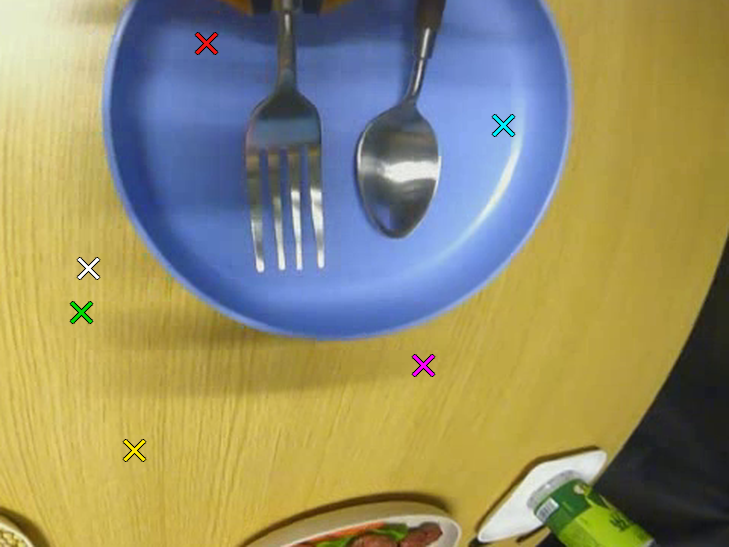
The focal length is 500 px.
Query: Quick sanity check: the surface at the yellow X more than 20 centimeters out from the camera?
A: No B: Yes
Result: B: Yes
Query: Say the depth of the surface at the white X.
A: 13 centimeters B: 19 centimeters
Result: B: 19 centimeters
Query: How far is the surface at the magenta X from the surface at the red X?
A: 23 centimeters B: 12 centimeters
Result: A: 23 centimeters
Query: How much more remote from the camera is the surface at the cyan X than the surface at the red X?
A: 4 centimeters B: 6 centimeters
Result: B: 6 centimeters
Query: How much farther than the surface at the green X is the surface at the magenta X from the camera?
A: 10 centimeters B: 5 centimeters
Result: A: 10 centimeters
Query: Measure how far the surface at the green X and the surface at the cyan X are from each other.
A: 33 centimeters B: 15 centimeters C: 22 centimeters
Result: C: 22 centimeters
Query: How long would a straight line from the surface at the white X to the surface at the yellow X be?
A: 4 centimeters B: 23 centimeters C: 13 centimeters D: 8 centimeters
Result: C: 13 centimeters
